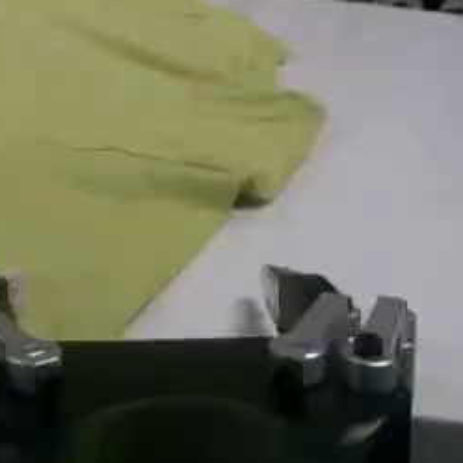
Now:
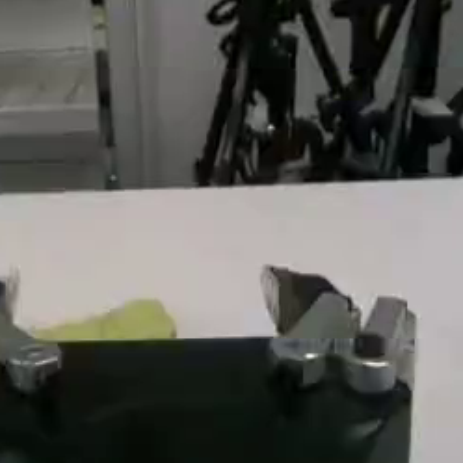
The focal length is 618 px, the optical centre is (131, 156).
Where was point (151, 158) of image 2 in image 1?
hidden
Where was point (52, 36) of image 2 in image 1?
out of view
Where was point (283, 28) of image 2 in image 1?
out of view
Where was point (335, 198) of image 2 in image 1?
out of view
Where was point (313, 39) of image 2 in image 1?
out of view
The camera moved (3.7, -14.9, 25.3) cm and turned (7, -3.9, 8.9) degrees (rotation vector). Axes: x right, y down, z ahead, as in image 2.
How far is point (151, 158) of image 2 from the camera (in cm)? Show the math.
Match in image 1: hidden, so can't triangulate
Depth ≈ 139.2 cm
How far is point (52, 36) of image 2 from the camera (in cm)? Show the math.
Match in image 1: out of view, so can't triangulate
Depth ≈ 123.8 cm
